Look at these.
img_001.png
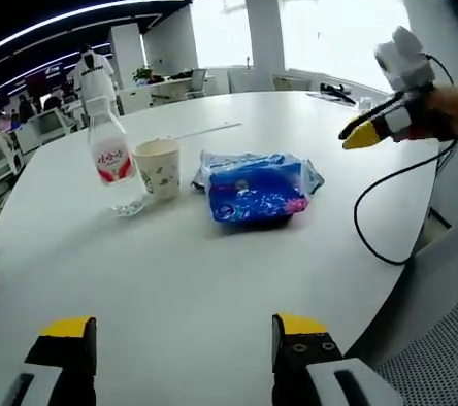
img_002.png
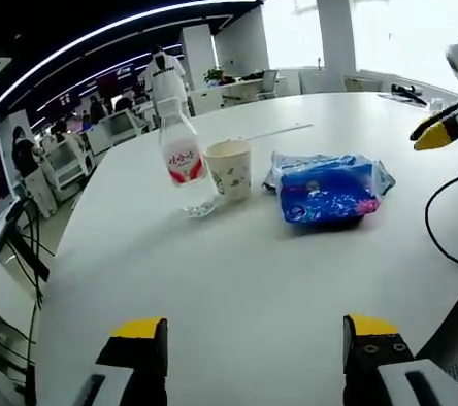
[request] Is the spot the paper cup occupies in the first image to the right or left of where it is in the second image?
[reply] left
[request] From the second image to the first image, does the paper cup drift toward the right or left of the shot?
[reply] left
